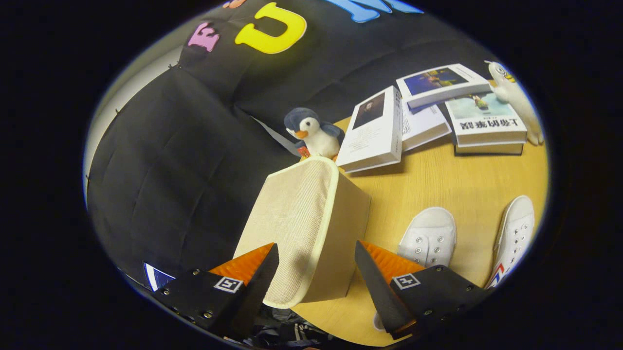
> Is it the wooden table seen at (438,189) or the plush penguin seen at (311,132) that's closer to the camera?
the wooden table
> Along the viewing direction, how far away is the point at (257,148) in millimetres?
946 millimeters
> The point at (225,81) — depth in millimetres?
617 millimeters
> Would you say the point at (306,73) or the point at (320,132) is farther from the camera?
the point at (306,73)
